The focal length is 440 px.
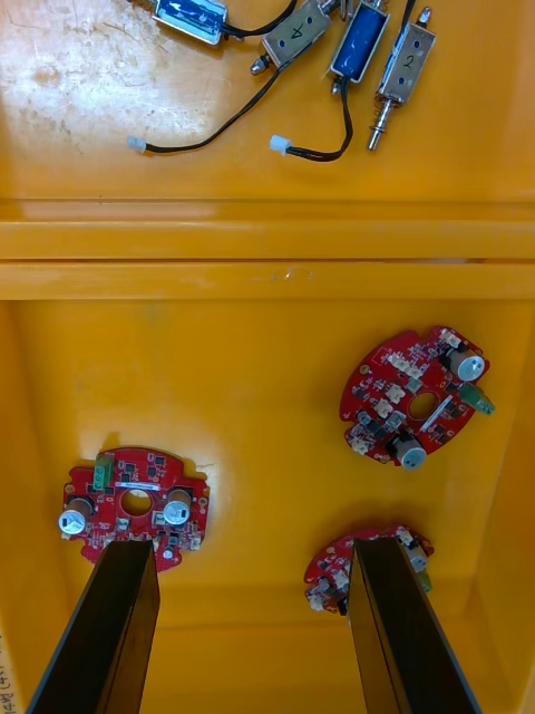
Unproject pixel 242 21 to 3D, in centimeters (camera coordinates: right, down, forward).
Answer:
(-0.7, -14.9, 19.9)

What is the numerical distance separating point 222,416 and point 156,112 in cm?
16.8

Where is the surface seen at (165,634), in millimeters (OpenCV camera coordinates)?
(-69, 217, 326)

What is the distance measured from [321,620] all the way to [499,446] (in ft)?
0.609

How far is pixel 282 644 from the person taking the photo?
1.047ft

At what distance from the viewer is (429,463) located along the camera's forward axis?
11.31 inches

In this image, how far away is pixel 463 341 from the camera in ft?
0.802

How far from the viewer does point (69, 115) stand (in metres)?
0.210

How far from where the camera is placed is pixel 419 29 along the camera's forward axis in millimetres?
191

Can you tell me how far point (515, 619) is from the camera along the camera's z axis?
0.279 m

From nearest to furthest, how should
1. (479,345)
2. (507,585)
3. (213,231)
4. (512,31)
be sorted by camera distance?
(213,231)
(512,31)
(479,345)
(507,585)

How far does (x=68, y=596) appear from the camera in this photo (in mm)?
312

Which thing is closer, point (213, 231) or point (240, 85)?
point (213, 231)

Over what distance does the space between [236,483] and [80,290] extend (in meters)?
0.167

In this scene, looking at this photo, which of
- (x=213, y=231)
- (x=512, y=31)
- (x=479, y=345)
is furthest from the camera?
(x=479, y=345)

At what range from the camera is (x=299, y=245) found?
17.3 cm

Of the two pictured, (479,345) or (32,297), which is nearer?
(32,297)

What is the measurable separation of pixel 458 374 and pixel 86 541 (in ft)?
0.827

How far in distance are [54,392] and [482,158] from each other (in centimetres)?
26.9

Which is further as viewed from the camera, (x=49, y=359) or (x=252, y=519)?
(x=252, y=519)

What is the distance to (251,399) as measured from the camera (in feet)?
0.867

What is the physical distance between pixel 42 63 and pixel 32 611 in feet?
1.009

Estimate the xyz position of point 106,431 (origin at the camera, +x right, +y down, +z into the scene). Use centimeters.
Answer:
(-9.3, 5.2, 26.9)
